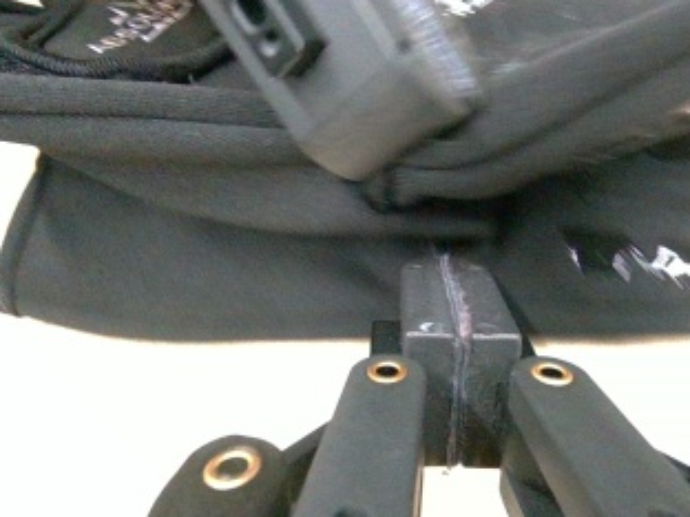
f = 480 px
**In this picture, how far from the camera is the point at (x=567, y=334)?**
It's 10cm away.

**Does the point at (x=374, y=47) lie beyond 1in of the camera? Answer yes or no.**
Yes

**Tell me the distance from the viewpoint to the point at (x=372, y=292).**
Depth: 11cm.

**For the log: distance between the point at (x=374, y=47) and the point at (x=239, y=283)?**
Approximately 7cm.

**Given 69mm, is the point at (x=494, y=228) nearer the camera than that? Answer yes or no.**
No

